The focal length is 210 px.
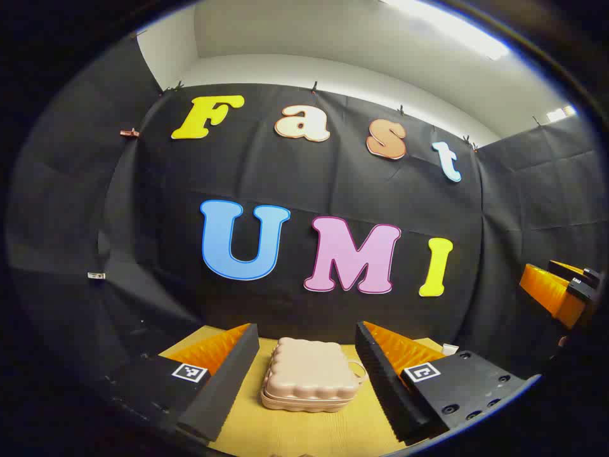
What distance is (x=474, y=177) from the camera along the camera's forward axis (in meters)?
0.973

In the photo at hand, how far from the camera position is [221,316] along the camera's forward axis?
74.4 cm

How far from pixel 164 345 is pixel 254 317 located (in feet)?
1.541

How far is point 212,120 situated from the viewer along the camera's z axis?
71.8 centimetres

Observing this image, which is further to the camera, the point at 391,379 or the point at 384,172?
the point at 384,172

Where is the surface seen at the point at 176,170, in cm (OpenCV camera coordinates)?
(-53.4, -27.5, 69.9)

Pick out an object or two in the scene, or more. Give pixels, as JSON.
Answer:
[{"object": "wooden table", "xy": [295, 434]}, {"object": "closed pink suitcase", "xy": [307, 376]}]

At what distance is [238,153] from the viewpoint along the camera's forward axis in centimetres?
72.8

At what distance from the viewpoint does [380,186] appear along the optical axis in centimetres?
80.9

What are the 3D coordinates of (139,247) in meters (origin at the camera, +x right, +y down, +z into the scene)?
(-0.742, 0.089, 0.693)

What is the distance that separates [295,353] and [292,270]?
0.343 meters

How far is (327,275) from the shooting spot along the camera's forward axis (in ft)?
2.411

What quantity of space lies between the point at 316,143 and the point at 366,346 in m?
0.843

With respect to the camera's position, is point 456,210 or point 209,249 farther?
point 456,210

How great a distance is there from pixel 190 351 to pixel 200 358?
0.036 feet

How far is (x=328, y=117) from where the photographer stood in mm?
837

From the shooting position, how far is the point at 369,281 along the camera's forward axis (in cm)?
74.7

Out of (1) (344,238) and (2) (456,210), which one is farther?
(2) (456,210)
